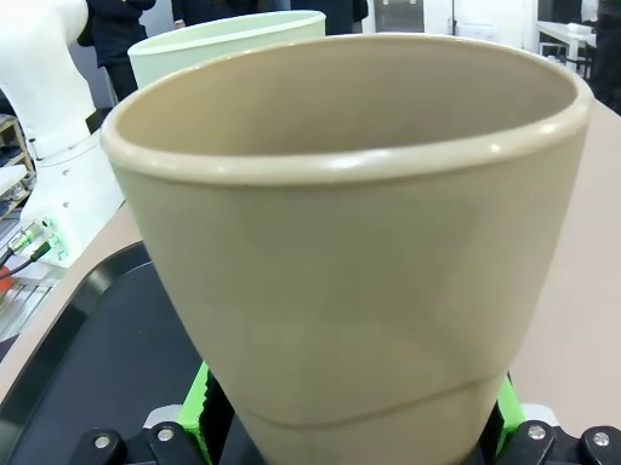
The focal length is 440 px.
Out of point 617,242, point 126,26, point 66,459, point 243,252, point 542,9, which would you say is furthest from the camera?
point 542,9

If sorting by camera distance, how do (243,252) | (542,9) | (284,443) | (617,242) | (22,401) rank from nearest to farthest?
(243,252), (284,443), (22,401), (617,242), (542,9)

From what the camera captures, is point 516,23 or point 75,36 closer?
point 75,36

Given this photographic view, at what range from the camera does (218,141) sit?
3.87 inches

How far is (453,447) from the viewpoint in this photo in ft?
0.28

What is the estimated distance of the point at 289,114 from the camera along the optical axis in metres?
0.10

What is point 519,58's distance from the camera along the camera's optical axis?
7.4cm

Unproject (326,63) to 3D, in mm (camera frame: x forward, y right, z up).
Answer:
(101, 3, 41)

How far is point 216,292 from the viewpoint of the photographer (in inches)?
2.42

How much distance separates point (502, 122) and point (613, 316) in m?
0.20

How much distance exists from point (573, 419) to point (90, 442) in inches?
7.70

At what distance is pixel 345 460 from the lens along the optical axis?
3.16 inches

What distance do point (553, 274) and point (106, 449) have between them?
26.5 cm

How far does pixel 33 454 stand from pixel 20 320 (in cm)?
40.7

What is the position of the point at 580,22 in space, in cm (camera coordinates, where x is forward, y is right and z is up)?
(303.0, 232.9, 188.0)

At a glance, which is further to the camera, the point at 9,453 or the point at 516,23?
the point at 516,23

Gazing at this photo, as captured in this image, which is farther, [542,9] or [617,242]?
[542,9]

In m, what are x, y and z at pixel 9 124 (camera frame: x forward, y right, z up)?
(2.274, -1.926, 0.685)

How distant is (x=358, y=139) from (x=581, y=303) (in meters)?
0.20

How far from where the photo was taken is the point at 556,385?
184mm

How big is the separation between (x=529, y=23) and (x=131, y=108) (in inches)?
158.14

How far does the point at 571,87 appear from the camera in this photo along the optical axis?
6.0 cm

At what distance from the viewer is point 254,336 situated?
6.4cm
